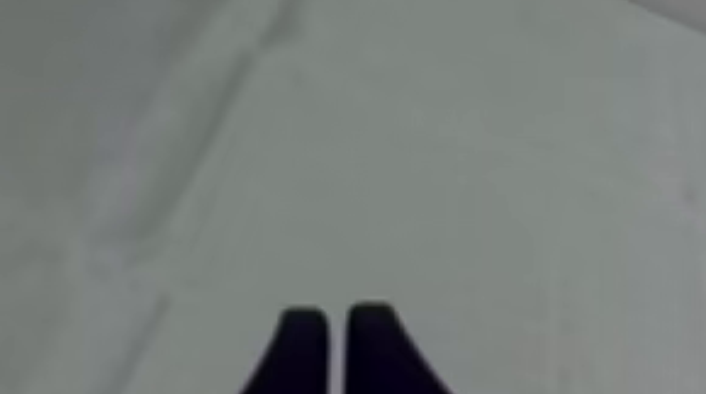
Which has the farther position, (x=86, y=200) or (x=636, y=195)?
(x=636, y=195)

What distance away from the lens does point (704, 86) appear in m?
0.605

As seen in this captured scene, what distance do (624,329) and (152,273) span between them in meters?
0.212

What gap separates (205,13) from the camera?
0.493 meters

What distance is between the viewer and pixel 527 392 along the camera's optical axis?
1.233 feet

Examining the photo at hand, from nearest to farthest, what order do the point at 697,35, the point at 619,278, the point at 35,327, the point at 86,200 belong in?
the point at 35,327 → the point at 86,200 → the point at 619,278 → the point at 697,35

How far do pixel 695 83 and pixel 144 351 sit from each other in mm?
429

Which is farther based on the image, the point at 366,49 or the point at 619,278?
the point at 366,49

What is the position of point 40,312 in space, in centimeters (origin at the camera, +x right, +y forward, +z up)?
(-11.4, 33.0, -4.4)

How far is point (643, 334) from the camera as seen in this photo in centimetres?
41.7

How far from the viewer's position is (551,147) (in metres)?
0.502

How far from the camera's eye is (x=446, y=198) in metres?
0.447

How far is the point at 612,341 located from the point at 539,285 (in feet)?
0.139

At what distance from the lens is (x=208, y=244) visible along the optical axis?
0.379 meters

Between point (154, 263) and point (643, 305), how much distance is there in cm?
22.7

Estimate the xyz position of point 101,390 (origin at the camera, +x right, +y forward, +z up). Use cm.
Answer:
(-8.6, 31.4, -6.8)

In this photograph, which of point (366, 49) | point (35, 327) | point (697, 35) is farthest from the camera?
point (697, 35)

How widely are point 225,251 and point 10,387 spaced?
0.109 metres

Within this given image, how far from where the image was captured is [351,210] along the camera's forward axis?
1.380 ft

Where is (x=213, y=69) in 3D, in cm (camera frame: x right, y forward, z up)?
(-6.9, 46.2, 6.3)

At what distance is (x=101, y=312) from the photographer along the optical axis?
1.112 feet

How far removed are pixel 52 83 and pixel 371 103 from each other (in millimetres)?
160

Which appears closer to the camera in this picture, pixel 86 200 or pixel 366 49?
pixel 86 200
